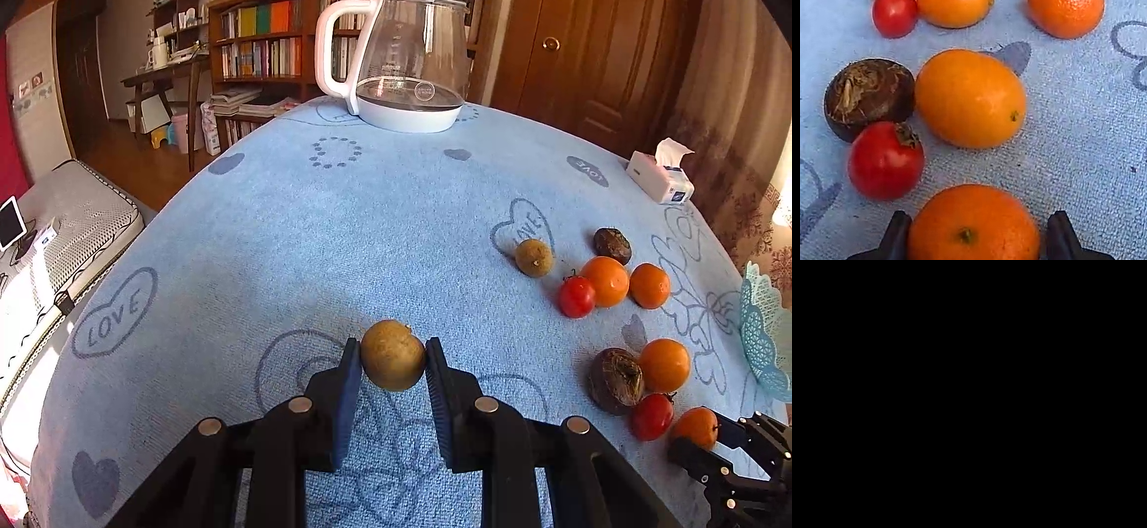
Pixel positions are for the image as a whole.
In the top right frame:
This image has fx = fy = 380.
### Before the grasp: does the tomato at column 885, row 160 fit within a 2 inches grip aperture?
yes

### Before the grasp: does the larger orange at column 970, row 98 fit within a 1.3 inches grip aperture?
no

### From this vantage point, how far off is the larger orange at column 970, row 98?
I'd say 5.2 inches.

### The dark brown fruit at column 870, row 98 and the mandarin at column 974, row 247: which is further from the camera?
The dark brown fruit, it's more distant.

